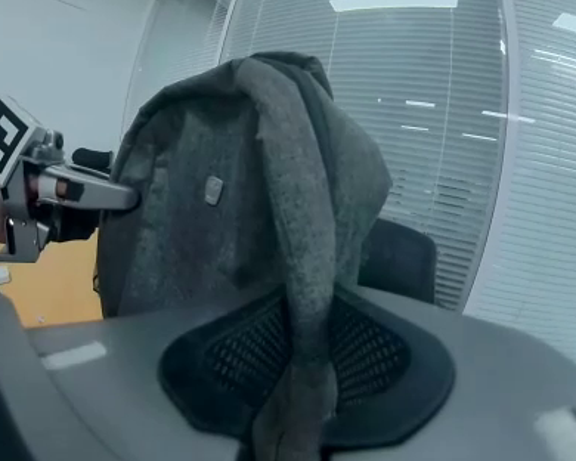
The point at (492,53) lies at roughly 327 mm from the camera.
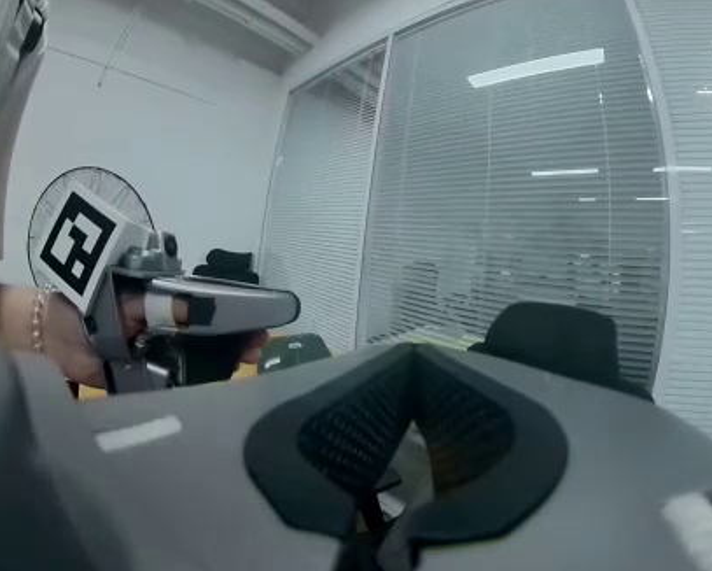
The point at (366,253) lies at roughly 1164 mm from the camera.
